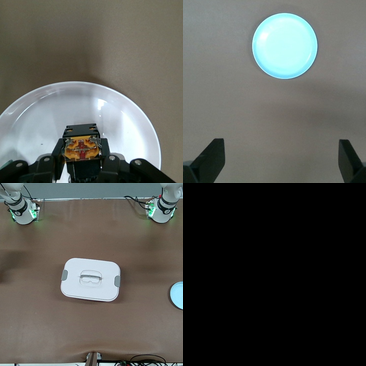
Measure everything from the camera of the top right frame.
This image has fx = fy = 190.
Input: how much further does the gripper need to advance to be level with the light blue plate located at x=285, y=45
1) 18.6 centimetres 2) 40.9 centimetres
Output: 2
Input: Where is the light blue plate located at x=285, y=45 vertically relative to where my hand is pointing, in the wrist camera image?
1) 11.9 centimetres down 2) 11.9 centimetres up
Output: 2
